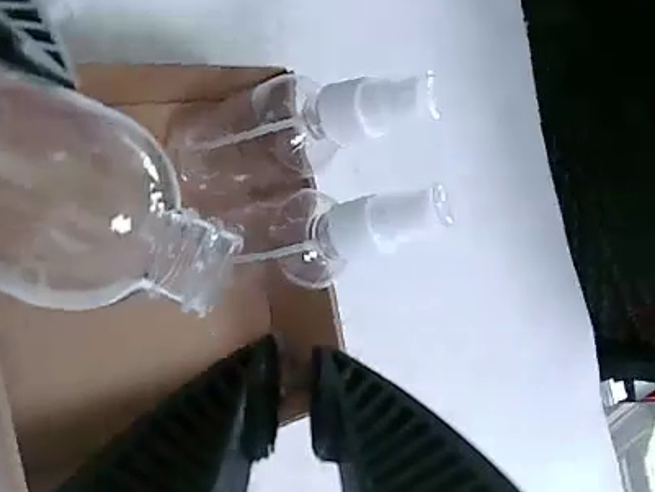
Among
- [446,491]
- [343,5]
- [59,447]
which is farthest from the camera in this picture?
[343,5]

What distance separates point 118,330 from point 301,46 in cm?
19.1

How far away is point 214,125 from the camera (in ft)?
1.122

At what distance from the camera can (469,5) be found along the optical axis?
19.80 inches

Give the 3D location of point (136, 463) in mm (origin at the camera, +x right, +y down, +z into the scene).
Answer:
(-26, 30, 102)

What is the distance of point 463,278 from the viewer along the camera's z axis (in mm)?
471

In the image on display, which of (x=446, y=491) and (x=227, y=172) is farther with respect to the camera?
(x=227, y=172)

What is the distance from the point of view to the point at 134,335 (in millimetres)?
329

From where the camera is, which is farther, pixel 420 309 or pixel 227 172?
pixel 420 309

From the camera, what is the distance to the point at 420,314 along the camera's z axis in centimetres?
44.6

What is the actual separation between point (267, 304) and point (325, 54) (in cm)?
15.4

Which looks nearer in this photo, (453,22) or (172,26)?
(172,26)

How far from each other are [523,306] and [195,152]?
26.5cm

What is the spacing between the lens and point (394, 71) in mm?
457

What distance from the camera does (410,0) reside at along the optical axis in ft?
1.548

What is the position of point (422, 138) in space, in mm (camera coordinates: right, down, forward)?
(60, -68, 465)

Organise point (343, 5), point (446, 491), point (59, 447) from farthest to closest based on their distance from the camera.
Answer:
point (343, 5) > point (59, 447) > point (446, 491)

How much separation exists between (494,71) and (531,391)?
222 mm

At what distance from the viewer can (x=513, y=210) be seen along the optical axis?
1.662 ft

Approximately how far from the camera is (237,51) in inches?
15.50

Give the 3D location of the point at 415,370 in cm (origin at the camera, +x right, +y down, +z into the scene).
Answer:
(5.3, 7.5, 43.8)
